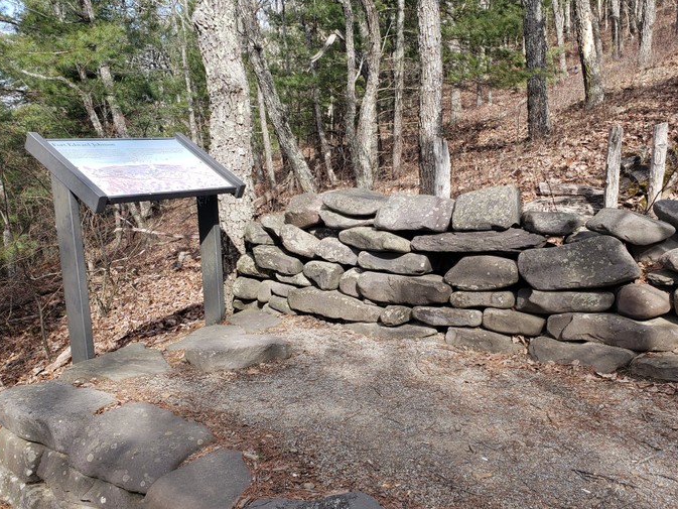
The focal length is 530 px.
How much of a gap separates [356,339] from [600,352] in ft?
7.09

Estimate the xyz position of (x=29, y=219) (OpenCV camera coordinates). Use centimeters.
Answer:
(-459, -52, 813)

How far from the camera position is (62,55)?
9517 millimetres

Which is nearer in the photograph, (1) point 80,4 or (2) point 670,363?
(2) point 670,363

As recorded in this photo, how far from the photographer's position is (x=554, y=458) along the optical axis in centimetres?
302

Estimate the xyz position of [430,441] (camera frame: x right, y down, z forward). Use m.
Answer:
(0.57, 1.16, 3.26)

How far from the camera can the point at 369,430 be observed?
3.42 meters

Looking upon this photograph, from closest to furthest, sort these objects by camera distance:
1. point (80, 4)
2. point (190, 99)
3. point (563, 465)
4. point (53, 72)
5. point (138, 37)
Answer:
point (563, 465), point (53, 72), point (80, 4), point (138, 37), point (190, 99)

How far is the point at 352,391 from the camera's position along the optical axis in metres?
4.03

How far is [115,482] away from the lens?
3.16 metres

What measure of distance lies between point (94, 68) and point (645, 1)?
15.6 m

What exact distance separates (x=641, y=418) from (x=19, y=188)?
29.9 ft

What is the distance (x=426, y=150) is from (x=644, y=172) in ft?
9.38

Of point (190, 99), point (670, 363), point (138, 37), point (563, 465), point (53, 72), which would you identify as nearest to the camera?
point (563, 465)

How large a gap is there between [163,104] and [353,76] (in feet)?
18.7

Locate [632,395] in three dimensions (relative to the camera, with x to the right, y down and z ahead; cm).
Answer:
(211, 101, 372)

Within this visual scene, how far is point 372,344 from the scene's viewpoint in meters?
4.98

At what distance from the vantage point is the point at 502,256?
466cm

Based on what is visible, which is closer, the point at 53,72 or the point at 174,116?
the point at 53,72

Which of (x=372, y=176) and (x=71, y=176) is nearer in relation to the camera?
(x=71, y=176)

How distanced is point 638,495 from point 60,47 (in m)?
10.7

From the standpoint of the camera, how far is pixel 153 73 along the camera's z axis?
14968 mm

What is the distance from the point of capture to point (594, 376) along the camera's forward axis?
4.04m
